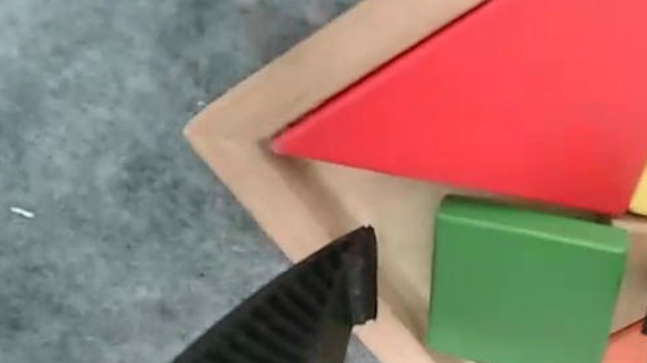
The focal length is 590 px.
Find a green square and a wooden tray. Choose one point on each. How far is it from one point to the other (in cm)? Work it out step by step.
Green square: pixel (526, 293), depth ≈ 11.6 cm
Wooden tray: pixel (409, 20), depth ≈ 10.0 cm
Gap across the image ≈ 5.5 cm
Depth gap = 11.6 - 10.0 = 1.6 cm
Straight-line distance = √(gap across the image² + depth gap²) = √(5.5² + 1.6²) = 5.7 cm
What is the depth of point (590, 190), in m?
0.11
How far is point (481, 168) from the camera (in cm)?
11.0
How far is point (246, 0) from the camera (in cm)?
10.6
